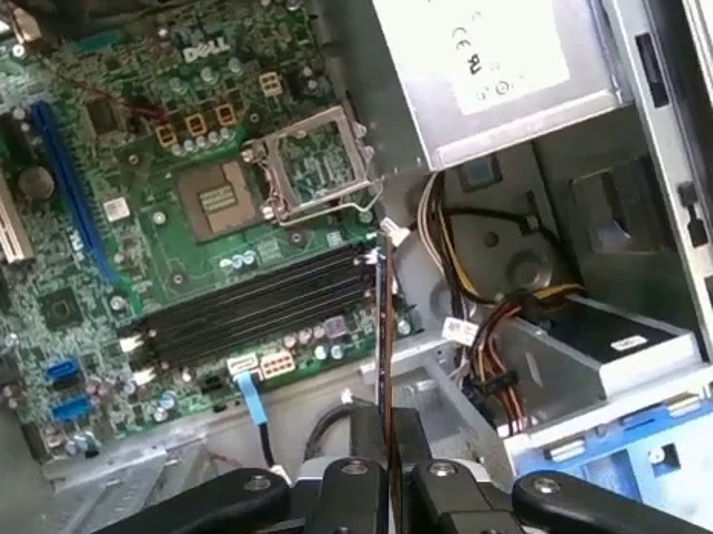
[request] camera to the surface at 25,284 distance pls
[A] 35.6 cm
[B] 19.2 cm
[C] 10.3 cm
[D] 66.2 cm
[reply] [A]
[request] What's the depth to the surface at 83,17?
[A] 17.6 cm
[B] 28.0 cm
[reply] [B]
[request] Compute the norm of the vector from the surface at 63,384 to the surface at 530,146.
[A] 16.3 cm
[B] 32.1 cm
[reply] [B]
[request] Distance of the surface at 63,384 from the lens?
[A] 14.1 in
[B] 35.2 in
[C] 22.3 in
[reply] [A]
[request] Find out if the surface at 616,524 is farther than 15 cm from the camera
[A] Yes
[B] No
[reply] [B]
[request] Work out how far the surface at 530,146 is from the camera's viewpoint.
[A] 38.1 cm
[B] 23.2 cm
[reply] [A]
